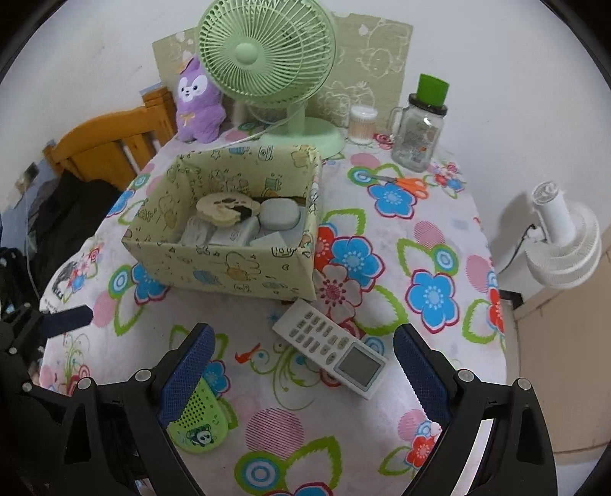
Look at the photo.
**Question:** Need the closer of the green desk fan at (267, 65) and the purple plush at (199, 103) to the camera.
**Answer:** The green desk fan

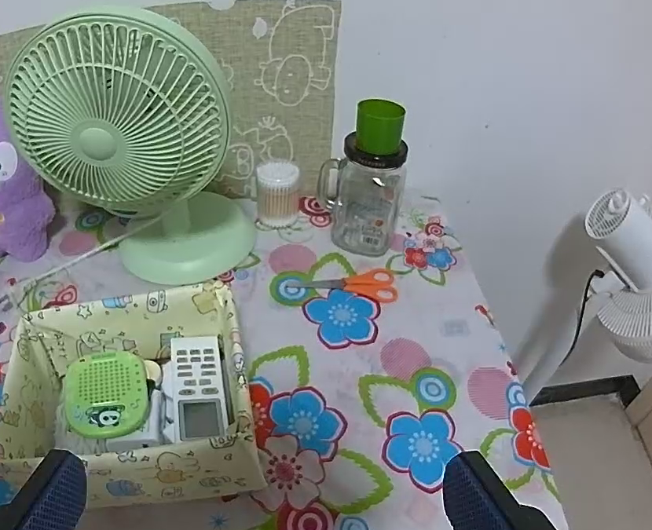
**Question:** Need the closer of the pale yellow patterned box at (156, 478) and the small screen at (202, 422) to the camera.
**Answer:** The pale yellow patterned box

